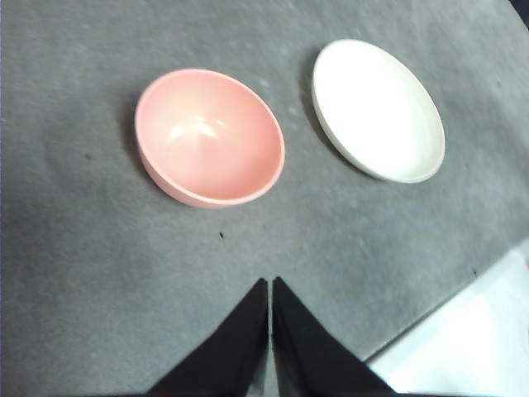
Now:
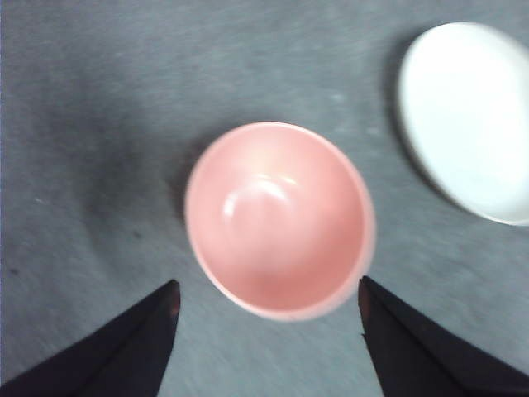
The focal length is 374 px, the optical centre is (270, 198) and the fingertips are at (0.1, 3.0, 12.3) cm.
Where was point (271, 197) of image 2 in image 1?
[205, 135]
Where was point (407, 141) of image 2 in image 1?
[316, 117]
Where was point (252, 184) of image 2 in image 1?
[189, 124]
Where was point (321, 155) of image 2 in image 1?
[248, 102]
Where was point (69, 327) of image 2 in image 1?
[19, 219]
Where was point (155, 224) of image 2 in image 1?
[105, 151]
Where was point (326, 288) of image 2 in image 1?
[246, 193]
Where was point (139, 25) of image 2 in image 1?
[104, 8]
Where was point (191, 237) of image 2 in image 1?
[139, 141]
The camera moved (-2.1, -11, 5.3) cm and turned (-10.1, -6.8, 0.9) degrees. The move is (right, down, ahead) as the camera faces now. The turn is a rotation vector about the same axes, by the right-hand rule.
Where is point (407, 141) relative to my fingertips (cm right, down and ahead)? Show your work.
Same point in image 1: (316, 117)
Lens distortion: small
Corrected for the turn = (316, 117) rotated by (10.1, 6.8, -0.9) degrees = (364, 40)
Parallax in y = 40 - 141 = -101 px
Pixels from centre = 40 - 198 = -158 px
Depth = (focal length × move down - pixels from centre × move ahead) / parallax = (374 × (-11) - (-158) × 5.3) / (-101) = (-4114 - (-837.4)) / (-101) = -3276.6 / (-101) = 32.4 cm
Right of the camera = (x - centre x) × depth / focal length = (407 - 270) × 32.4 / 374 = 11.9 cm
Down from the camera = (y - centre y) × depth / focal length = (141 - 198) × 32.4 / 374 = -4.9 cm
From the fingertips = (right, down, depth) - fingertips = (11.9, -4.9, 32.4) - (0.1, 3.0, 12.3) = (11.8, -7.9, 20.1) cm
Between the fingers? no
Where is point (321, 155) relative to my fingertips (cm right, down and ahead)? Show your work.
Same point in image 1: (248, 102)
Lens distortion: small
Corrected for the turn = (248, 102) rotated by (10.1, 6.8, -0.9) degrees = (290, 28)
Parallax in y = 28 - 155 = -127 px
Pixels from centre = 28 - 198 = -170 px
Depth = (focal length × move down - pixels from centre × move ahead) / parallax = (374 × (-11) - (-170) × 5.3) / (-127) = (-4114 - (-901)) / (-127) = -3213 / (-127) = 25.3 cm
Right of the camera = (x - centre x) × depth / focal length = (321 - 270) × 25.3 / 374 = 3.4 cm
Down from the camera = (y - centre y) × depth / focal length = (155 - 198) × 25.3 / 374 = -2.9 cm
From the fingertips = (right, down, depth) - fingertips = (3.4, -2.9, 25.3) - (0.1, 3.0, 12.3) = (3.3, -5.9, 13.0) cm
Between the fingers? no
